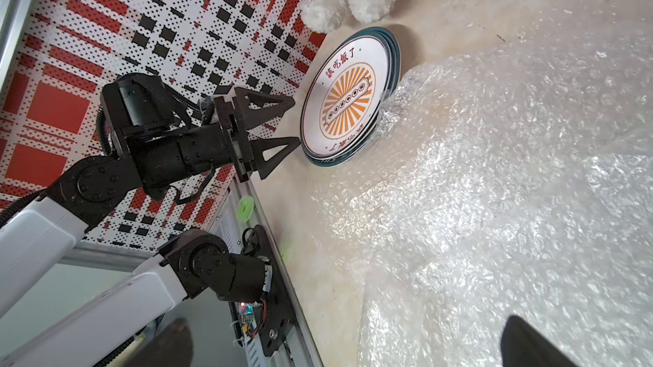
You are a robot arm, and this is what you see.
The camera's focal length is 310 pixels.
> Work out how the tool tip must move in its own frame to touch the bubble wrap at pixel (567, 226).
Right by 15.9 centimetres / down by 4.6 centimetres / forward by 11.6 centimetres
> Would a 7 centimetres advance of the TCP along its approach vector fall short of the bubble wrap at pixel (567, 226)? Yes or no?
Yes
